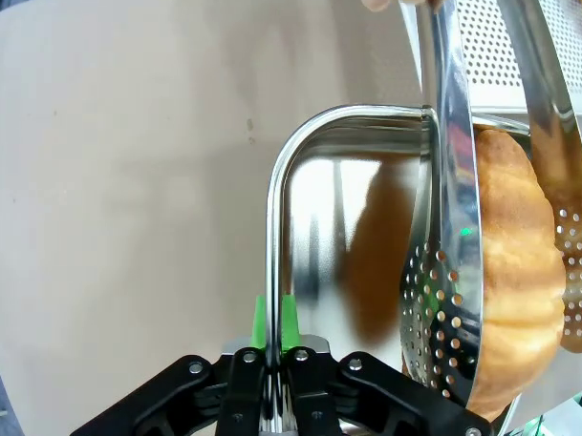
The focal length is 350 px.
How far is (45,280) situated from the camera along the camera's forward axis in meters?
0.27

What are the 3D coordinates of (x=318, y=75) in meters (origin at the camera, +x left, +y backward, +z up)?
(-0.025, -0.300, 0.131)

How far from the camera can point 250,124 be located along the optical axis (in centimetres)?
29.5

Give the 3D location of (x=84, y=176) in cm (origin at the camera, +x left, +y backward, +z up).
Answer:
(18.7, -27.5, 3.8)

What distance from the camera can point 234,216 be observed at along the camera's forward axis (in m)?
0.30

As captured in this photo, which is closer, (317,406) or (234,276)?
(317,406)

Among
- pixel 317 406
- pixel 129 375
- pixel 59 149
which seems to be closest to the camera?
pixel 317 406

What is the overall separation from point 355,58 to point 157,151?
0.20 metres

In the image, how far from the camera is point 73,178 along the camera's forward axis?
27.3cm

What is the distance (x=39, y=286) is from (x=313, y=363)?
0.31 m

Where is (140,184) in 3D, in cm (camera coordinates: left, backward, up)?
(13.1, -28.4, 3.0)

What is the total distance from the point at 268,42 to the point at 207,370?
284 mm

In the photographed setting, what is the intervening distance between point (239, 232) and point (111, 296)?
0.445ft

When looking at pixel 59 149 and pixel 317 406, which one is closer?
pixel 317 406

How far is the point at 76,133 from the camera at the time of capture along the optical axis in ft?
0.89

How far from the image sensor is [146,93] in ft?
0.91

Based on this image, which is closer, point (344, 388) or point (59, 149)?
point (344, 388)

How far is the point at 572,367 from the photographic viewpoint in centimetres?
38.7

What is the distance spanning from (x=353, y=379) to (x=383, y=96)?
27.9 cm

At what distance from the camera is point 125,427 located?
2.85 inches

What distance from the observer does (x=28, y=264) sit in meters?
0.27

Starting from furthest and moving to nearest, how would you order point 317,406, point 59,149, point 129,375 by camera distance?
point 129,375 > point 59,149 > point 317,406

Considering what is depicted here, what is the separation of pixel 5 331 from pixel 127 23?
1.126ft
